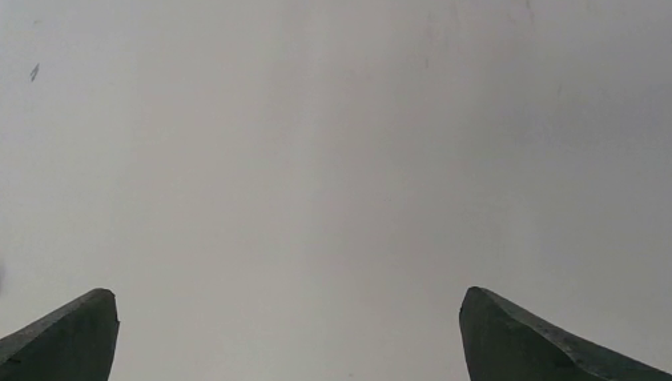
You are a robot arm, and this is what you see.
**How far is the surface at <473, 184> from me, looking through this camera? No need to be exact. Use a full sentence.**
The depth of the surface at <473, 184> is 12 inches.

**How far is the surface at <148, 7> from me, looking through this camera? No need to be exact. Use a full sentence.**
The depth of the surface at <148, 7> is 18 inches.

**How far is the surface at <64, 108> from me, looking through this camera? No need to be exact. Use a full sentence.**
The depth of the surface at <64, 108> is 17 inches.

